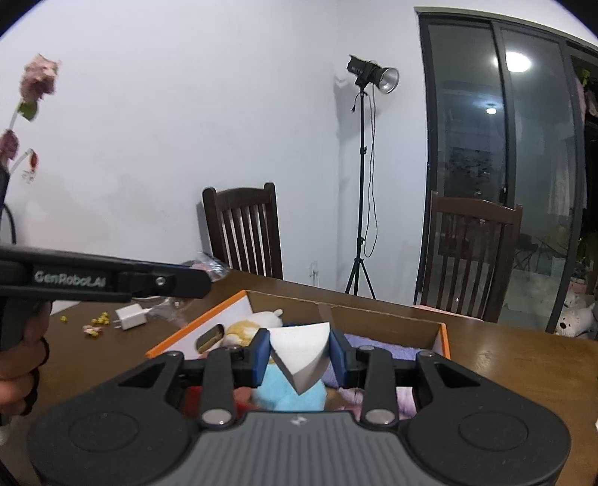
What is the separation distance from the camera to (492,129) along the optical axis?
4.423 feet

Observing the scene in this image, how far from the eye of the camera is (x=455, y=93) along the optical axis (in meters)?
1.385

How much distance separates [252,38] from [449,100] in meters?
1.347

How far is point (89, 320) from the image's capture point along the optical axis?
47.0 centimetres

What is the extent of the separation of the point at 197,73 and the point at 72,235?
25.51 inches

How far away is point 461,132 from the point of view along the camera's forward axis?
1.468 m

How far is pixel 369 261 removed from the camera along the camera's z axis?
6.322 feet

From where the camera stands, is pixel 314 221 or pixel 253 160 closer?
pixel 253 160

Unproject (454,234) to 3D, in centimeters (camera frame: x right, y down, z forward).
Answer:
(65.6, -15.2, 104.7)

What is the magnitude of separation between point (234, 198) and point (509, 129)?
5.719 ft

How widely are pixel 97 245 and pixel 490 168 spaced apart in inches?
82.28

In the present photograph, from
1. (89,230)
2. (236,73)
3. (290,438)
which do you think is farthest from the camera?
(236,73)

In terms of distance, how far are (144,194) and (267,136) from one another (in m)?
0.647

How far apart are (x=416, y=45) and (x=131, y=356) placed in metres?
2.178

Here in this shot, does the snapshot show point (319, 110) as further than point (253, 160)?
Yes

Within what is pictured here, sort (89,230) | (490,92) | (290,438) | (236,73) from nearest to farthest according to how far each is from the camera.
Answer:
(290,438) < (89,230) < (236,73) < (490,92)

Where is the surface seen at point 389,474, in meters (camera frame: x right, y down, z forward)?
(0.016, 0.037, 0.038)

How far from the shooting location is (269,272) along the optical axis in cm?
121.0

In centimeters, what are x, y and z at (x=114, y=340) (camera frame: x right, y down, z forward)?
(-34.2, 12.9, 41.8)

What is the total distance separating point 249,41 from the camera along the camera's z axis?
2.809 feet

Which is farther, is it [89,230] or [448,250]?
[448,250]

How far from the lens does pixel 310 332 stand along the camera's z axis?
139 millimetres

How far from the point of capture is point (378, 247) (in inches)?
73.38
